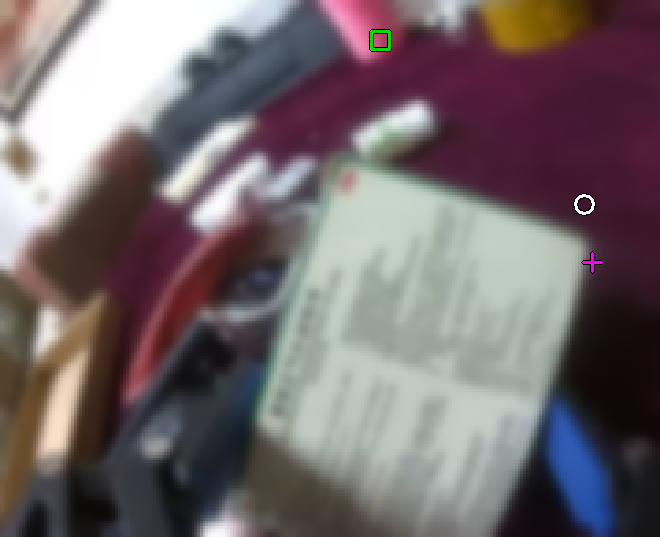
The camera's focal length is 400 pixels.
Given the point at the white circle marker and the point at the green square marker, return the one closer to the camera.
The point at the white circle marker
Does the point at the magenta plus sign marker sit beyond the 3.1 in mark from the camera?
Yes
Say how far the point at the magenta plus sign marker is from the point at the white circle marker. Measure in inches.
1.5 in
